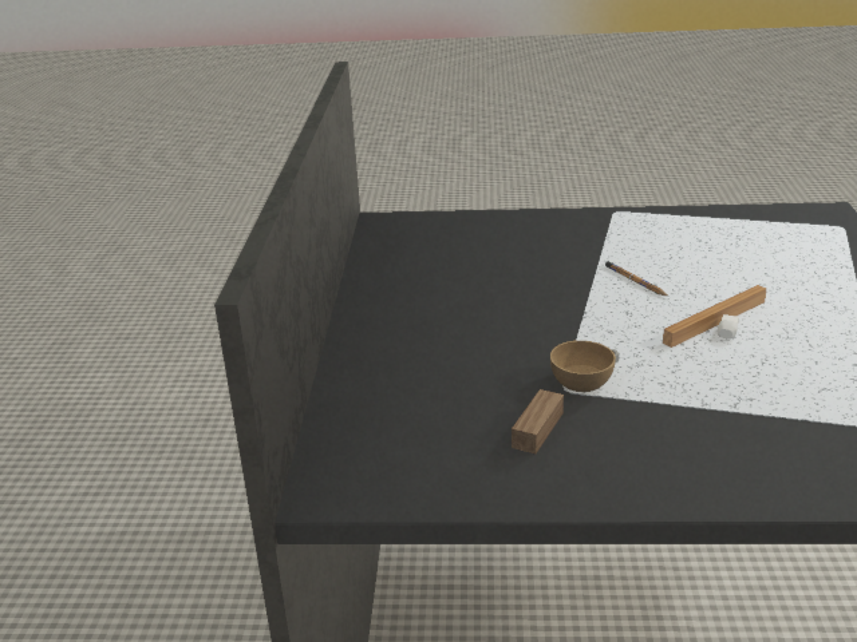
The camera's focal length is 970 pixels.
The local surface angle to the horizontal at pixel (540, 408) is 0 deg.
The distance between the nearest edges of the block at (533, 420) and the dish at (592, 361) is 34mm.
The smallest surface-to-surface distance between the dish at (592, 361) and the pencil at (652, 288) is 206mm.
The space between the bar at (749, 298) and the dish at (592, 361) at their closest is 100mm.
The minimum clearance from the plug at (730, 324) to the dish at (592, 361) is 166mm.
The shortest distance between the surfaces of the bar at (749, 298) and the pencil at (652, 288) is 72mm.
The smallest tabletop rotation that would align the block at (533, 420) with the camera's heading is 28 deg.
